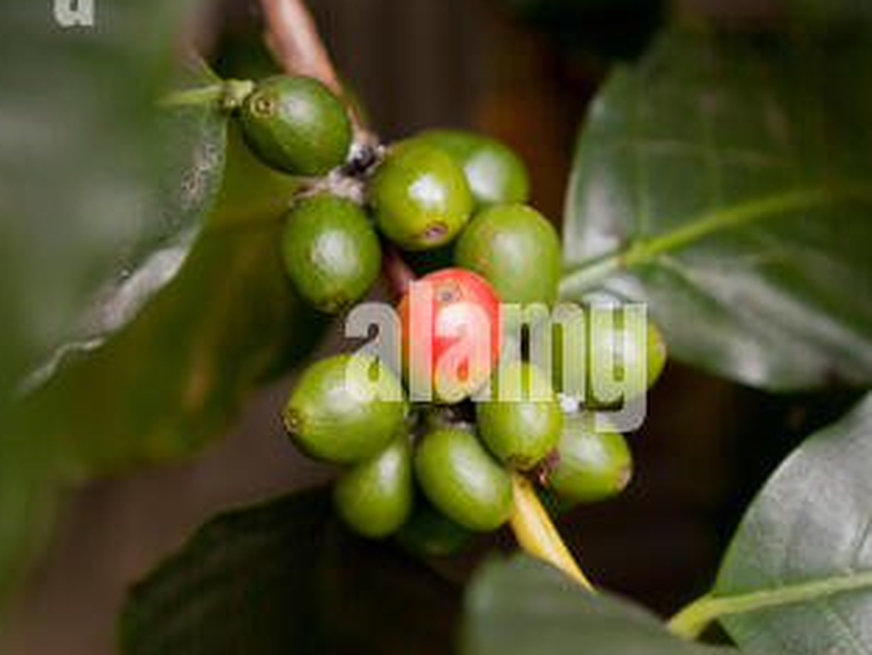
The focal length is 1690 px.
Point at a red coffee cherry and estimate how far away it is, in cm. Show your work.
Pixel: (449, 335)
Edge pixels: (438, 399), (458, 271)
Apparent size = √((458 - 438)² + (399 - 271)²) = 130 px
True size ≈ 1.4 cm
Distance from the camera = focal length · true size / apparent size = 1690 · 1.4 / 130 = 18.2 cm
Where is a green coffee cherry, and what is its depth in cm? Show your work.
Pixel: (344, 408)
Edge pixels: (288, 430), (402, 388)
Apparent size = √((402 - 288)² + (430 - 388)²) = 121 px
True size ≈ 1.4 cm
Distance from the camera = focal length · true size / apparent size = 1690 · 1.4 / 121 = 19.6 cm
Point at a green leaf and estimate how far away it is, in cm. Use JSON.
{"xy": [806, 213], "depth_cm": 25.1}
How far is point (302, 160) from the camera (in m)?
0.195
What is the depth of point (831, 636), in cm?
20.3
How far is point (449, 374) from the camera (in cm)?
19.0
